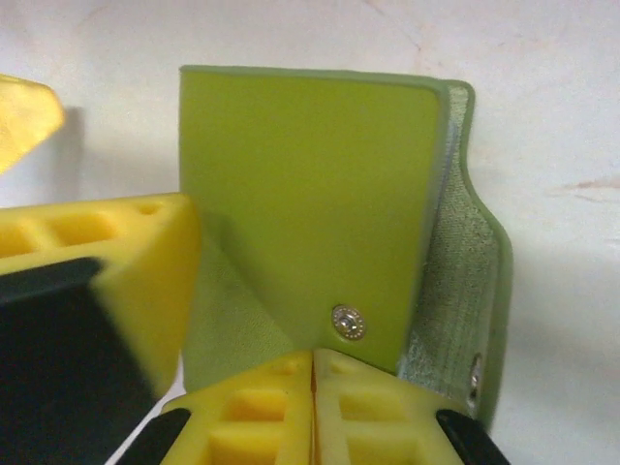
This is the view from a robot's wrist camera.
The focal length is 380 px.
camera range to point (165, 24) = 5 inches
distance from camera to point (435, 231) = 4 inches
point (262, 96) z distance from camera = 3 inches
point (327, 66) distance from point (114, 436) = 4 inches
